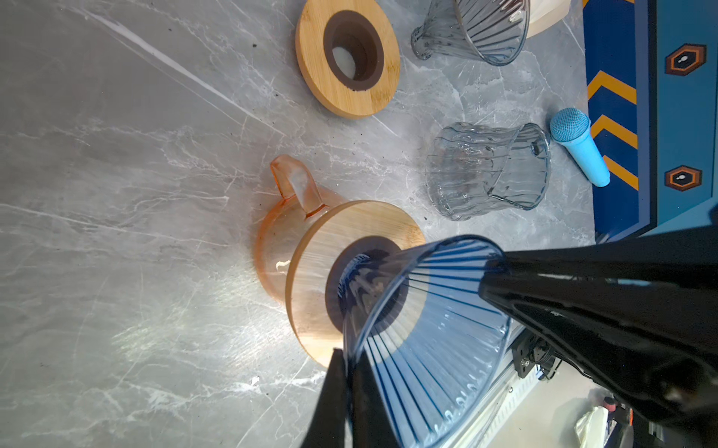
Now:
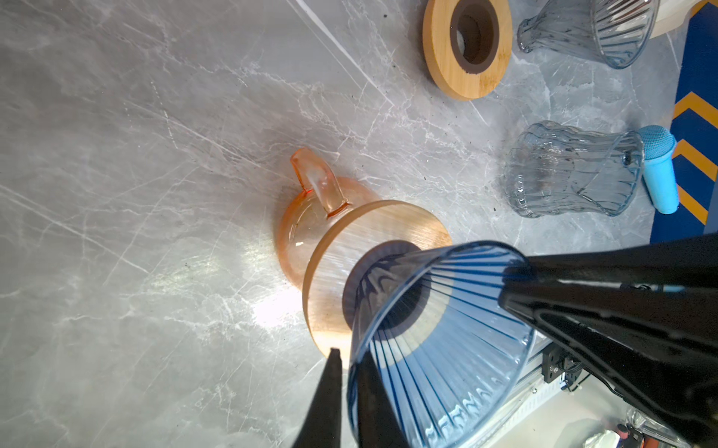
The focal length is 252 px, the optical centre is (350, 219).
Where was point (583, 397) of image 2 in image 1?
[563, 380]
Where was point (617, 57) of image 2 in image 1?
[499, 54]
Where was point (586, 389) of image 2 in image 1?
[563, 373]
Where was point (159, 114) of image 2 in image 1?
out of view
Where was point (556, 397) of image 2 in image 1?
[535, 388]
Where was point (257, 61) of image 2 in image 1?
[98, 116]
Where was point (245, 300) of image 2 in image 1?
[135, 385]
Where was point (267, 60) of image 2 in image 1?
[111, 113]
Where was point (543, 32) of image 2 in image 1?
[432, 39]
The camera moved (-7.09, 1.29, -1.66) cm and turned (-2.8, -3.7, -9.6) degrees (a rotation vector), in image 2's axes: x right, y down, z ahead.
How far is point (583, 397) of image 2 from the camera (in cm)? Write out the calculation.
Match in image 1: (563, 380)
Lens distortion: small, but non-square pixels can throw off triangulation
Estimated depth ≈ 54.6 cm
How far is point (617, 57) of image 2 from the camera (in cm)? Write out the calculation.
Match in image 1: (499, 54)
Lens distortion: small, but non-square pixels can throw off triangulation
Estimated depth ≈ 23.3 cm
